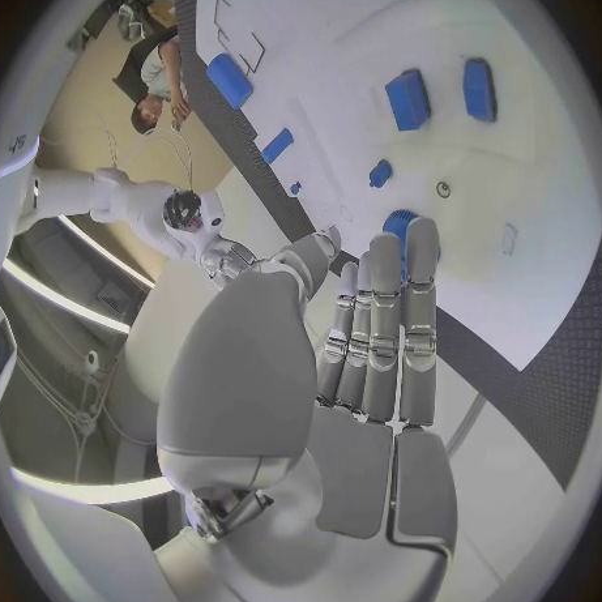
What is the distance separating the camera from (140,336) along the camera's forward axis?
3.545 feet

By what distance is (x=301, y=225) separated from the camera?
43.7 cm

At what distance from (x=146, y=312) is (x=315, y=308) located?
1.314 meters

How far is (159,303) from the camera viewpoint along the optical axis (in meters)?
1.135

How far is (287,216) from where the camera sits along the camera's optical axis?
0.476m

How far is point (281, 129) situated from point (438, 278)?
0.217 metres

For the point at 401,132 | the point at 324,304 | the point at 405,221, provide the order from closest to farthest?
the point at 401,132 → the point at 405,221 → the point at 324,304

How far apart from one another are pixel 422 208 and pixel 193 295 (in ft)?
4.517

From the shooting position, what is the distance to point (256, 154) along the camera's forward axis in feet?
1.083

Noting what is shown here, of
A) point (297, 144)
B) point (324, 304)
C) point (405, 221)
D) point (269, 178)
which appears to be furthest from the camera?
point (324, 304)

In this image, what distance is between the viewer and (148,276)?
2119 millimetres

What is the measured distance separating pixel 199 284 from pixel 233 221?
441 mm

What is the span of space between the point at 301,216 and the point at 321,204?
14.5cm

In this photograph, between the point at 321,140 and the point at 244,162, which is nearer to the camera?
the point at 321,140

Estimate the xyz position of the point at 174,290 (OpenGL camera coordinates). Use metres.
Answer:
(-0.976, 0.066, -1.161)

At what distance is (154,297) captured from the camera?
1.121 meters

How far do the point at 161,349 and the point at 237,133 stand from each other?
1.376 m

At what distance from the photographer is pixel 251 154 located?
0.353 meters

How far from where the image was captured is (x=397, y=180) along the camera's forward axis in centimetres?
11.8

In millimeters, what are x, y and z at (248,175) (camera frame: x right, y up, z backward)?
(-164, 317, -493)

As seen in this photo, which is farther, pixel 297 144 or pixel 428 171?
pixel 297 144

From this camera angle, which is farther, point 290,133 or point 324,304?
point 324,304

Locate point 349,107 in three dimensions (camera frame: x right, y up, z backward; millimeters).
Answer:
(36, 113, -98)
